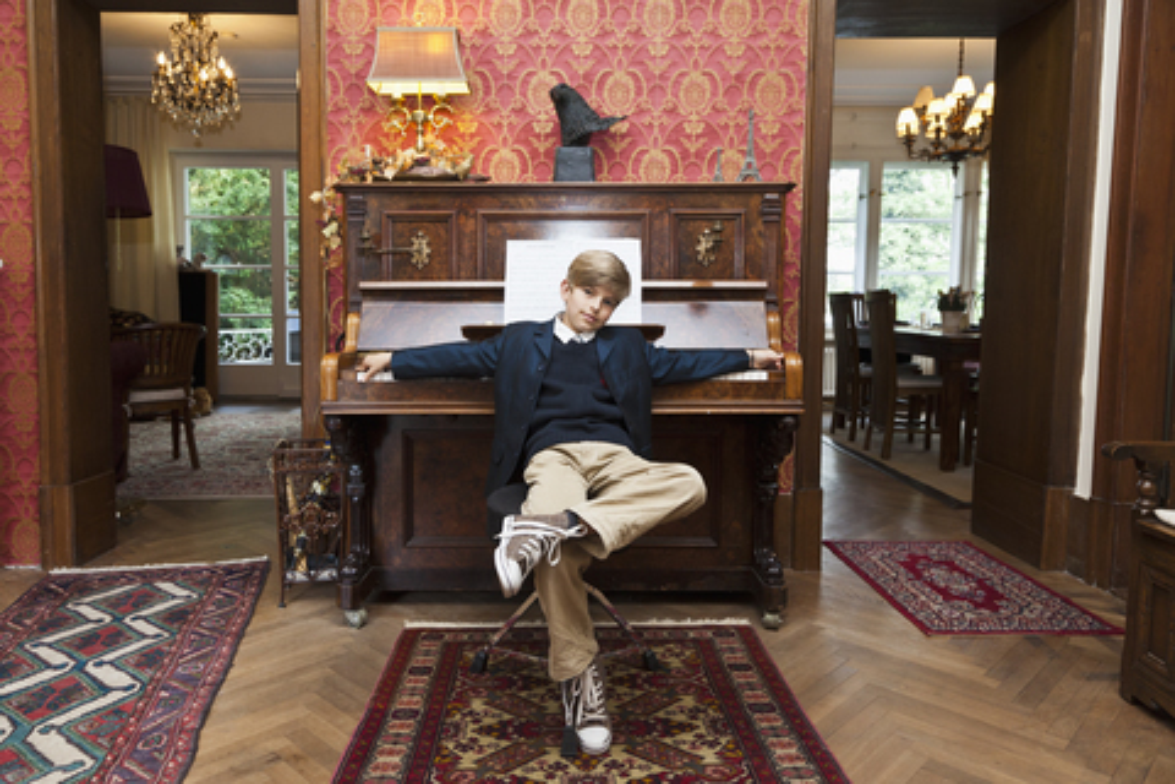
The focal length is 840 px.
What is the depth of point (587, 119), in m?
2.91
